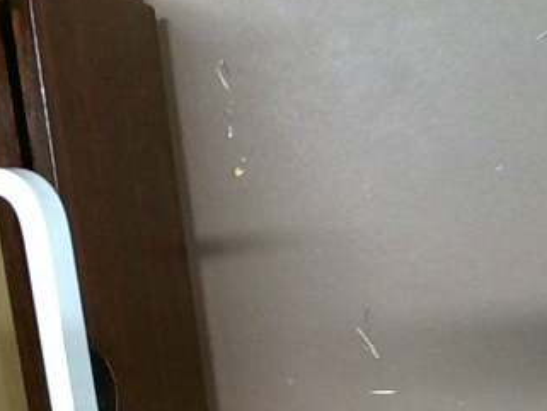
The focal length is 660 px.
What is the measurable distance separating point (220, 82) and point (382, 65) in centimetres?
7.5

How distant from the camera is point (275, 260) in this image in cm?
31.7

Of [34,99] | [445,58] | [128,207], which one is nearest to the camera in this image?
[34,99]

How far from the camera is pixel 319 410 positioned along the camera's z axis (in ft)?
1.032

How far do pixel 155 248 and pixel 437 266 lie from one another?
4.86 inches

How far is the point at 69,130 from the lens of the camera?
0.762 feet

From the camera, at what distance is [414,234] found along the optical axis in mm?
299

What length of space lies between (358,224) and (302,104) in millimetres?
60

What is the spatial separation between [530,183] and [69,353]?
202 millimetres

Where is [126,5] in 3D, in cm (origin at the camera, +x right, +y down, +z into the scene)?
(-6.5, -8.7, 29.2)

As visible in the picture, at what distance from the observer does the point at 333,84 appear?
30.5 centimetres

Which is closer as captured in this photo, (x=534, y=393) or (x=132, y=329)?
(x=132, y=329)

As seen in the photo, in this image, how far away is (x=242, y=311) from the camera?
0.323 m

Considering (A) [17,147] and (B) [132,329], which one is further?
(B) [132,329]

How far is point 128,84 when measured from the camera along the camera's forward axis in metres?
0.283

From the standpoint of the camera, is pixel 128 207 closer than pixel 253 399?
Yes

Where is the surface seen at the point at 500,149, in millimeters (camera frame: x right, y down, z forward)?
(93, -23, 287)

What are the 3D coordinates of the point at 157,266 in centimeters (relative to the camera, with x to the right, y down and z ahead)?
(-5.1, 2.7, 28.6)

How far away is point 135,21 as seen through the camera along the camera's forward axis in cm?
29.7

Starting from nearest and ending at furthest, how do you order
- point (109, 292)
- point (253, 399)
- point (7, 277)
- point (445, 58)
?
point (7, 277) → point (109, 292) → point (445, 58) → point (253, 399)

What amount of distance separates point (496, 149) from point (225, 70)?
126mm

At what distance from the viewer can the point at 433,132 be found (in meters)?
0.294
